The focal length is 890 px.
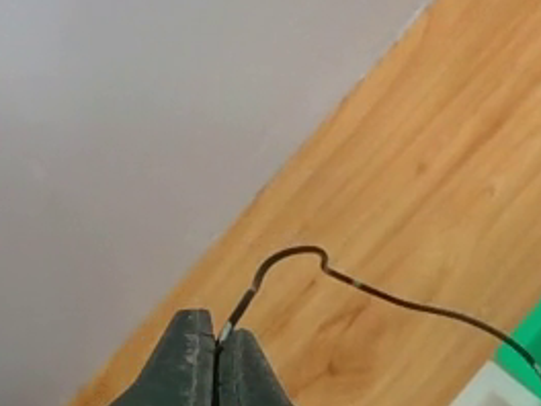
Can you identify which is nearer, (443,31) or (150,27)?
(150,27)

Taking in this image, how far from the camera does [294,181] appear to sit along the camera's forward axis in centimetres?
64.3

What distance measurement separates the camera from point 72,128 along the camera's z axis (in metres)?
0.549

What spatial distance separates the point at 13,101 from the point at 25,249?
10.6cm

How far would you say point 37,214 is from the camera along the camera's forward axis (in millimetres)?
565

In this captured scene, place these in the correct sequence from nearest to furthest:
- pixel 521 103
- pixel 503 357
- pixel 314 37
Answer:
pixel 503 357 → pixel 521 103 → pixel 314 37

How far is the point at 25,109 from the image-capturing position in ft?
1.724

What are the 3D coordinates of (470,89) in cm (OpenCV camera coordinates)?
(13.1, -7.5, 59.7)

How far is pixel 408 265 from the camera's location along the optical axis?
0.558 m

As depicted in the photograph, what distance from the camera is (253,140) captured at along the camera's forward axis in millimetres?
630

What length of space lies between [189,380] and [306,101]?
1.760 feet

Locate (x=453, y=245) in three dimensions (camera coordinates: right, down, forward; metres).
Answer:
(0.111, 0.026, 0.547)

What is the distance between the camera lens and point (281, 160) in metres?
0.654

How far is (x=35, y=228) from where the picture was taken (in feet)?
1.870

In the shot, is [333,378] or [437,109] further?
[437,109]

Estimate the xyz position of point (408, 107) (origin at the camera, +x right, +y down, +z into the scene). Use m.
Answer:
(0.094, -0.065, 0.617)

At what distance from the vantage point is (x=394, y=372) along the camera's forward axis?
52.8cm

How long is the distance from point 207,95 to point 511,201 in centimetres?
20.5

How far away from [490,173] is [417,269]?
7.5 centimetres

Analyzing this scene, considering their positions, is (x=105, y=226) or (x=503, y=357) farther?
(x=105, y=226)

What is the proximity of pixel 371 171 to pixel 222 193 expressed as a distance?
4.29 inches

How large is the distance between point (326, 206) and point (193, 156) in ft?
0.321

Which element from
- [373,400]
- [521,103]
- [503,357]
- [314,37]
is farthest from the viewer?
[314,37]
